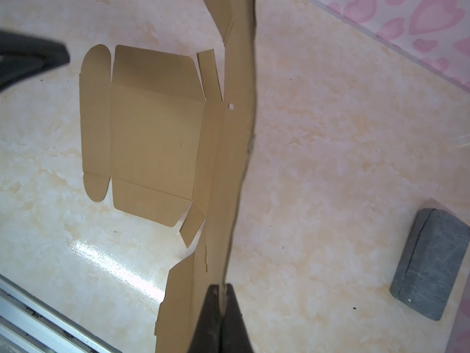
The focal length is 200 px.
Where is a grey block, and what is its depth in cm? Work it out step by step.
Pixel: (439, 238)
Edge pixels: (413, 308), (448, 212)
Apparent size = sqrt((448 - 413)^2 + (308 - 212)^2) = 102 px
Real size ≈ 16.0 cm
Distance from the camera = focal length * real size / apparent size = 200 * 16.0 / 102 = 31.4 cm
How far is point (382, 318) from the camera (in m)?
0.34
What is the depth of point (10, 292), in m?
0.32
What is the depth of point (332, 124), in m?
0.39
